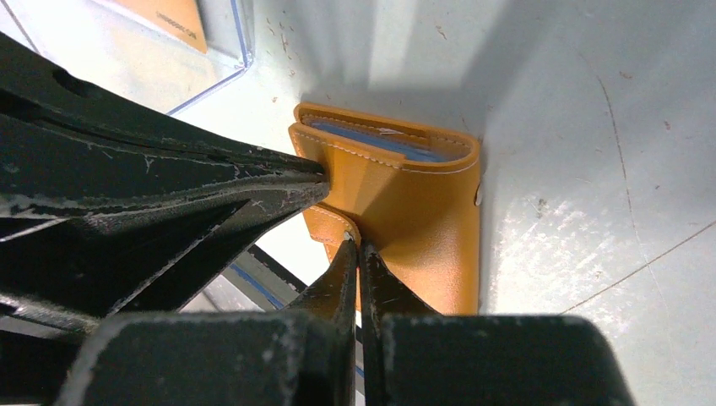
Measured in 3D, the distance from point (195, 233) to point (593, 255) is 11.6 centimetres.
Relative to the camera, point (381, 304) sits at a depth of 8.2 centimetres.
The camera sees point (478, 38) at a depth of 8.6 centimetres.
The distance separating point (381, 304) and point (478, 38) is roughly 6.6 centimetres.
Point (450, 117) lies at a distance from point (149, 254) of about 9.3 centimetres.
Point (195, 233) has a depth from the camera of 10.5 centimetres.
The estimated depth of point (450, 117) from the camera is 10.5 centimetres.
